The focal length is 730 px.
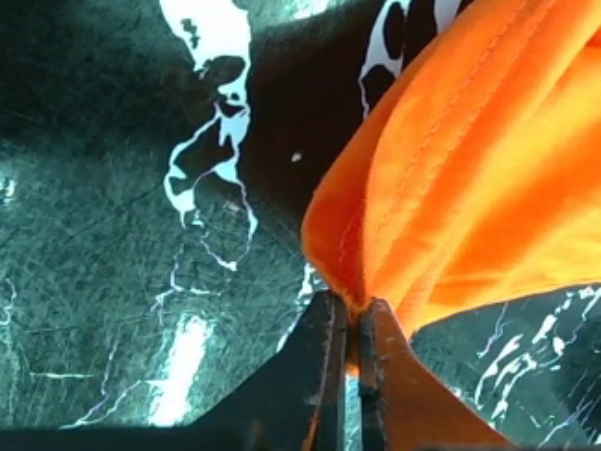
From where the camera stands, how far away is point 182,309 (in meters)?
0.19

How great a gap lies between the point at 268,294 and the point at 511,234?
0.08m

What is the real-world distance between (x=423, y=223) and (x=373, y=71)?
1.53 inches

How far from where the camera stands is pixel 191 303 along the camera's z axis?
0.19 meters

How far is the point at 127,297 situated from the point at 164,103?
0.05 metres

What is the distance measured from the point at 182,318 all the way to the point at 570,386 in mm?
217

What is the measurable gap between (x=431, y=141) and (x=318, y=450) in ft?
0.36

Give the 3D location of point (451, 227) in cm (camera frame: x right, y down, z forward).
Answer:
(3.8, 0.0, 17.8)

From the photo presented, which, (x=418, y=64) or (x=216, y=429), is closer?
(x=216, y=429)

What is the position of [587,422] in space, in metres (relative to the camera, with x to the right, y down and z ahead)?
(0.149, 0.103, 0.365)

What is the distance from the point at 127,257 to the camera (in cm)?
17.1

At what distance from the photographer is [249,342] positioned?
20.7cm

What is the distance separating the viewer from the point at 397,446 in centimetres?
7.2

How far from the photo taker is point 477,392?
0.29 metres

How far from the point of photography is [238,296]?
0.640ft

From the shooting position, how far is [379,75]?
0.577 feet

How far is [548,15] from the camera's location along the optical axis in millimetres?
165

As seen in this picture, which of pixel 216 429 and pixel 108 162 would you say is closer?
pixel 216 429

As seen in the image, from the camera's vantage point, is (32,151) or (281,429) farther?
(32,151)

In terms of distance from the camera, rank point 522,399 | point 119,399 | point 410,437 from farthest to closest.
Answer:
point 522,399 > point 119,399 > point 410,437

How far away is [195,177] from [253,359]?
0.07 metres

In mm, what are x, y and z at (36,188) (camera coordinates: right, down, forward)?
(-53, -8, 151)

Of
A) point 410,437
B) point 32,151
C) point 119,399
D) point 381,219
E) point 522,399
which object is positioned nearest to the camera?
point 410,437
